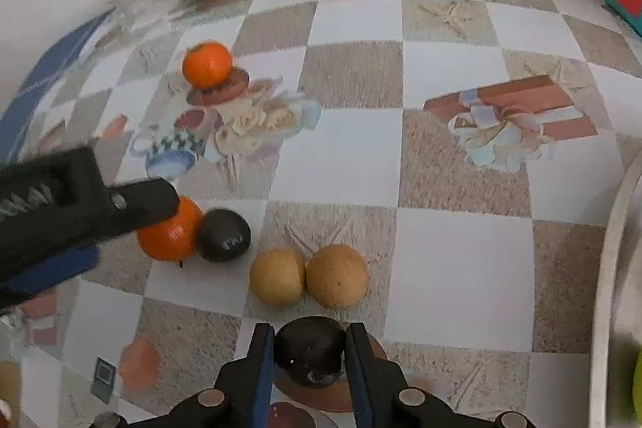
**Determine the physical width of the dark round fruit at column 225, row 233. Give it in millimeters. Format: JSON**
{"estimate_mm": 26}

